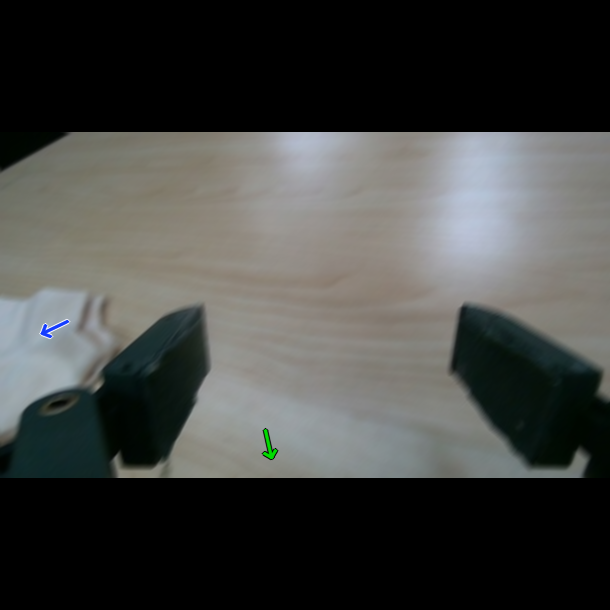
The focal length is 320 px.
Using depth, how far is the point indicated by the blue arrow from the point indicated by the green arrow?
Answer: I get 0.182 metres.
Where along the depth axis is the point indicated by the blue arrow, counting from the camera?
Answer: Maybe 0.207 metres.
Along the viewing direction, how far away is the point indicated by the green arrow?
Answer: Its depth is about 0.132 metres.
